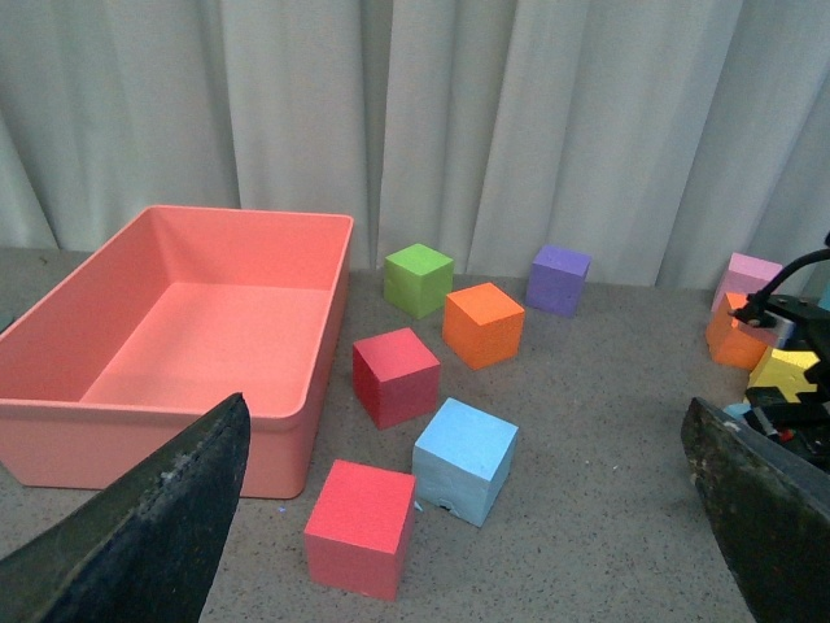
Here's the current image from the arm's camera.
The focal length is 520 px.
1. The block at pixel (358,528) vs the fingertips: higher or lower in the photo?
Lower
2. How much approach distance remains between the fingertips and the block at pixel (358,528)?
About 5.3 in
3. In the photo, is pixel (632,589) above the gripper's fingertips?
No
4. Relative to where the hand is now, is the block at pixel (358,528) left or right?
Left
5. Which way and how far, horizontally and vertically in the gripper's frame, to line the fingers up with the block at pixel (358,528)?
Left 1.8 in; down 8.1 in
